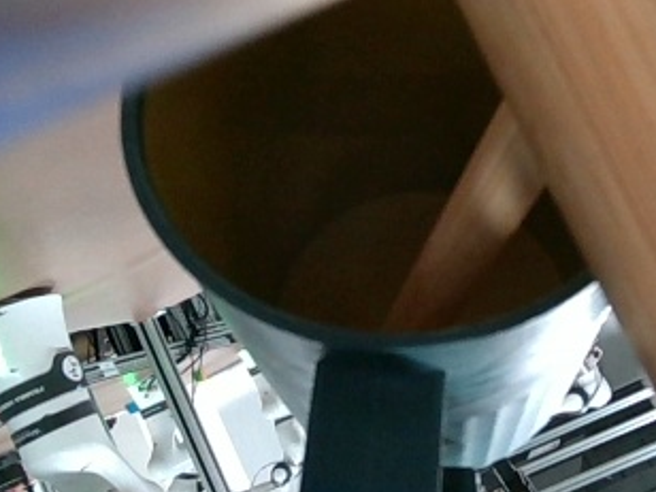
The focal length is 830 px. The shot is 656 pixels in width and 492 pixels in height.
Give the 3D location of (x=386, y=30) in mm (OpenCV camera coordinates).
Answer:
(11, -38, 146)

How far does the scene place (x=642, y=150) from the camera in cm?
7.3

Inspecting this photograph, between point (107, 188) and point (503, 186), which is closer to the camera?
point (503, 186)

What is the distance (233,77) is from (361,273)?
0.059 m

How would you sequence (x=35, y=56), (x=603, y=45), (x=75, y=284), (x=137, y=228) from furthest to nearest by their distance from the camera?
1. (x=75, y=284)
2. (x=137, y=228)
3. (x=603, y=45)
4. (x=35, y=56)

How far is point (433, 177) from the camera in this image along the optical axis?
0.184 m

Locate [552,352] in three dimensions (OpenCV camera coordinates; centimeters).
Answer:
(3.1, 1.4, 10.9)

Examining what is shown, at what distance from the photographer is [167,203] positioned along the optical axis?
0.119 metres

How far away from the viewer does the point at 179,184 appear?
12.8 centimetres

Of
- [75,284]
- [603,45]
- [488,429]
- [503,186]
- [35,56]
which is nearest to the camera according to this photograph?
[35,56]

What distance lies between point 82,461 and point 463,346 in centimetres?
115.2

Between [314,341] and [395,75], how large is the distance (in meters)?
0.072

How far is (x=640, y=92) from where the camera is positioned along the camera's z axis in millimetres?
72

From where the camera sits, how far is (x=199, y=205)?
137 mm

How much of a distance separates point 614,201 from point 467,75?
0.082m

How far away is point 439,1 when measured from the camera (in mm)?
139

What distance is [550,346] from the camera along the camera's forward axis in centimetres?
10.6

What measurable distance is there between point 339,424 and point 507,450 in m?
0.056

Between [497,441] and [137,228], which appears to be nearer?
[497,441]

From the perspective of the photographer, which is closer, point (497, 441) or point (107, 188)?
point (497, 441)

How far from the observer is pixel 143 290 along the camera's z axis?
1.555 meters

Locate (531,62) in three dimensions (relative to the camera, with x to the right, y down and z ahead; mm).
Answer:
(20, -18, 79)

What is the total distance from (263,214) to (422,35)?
0.159 ft
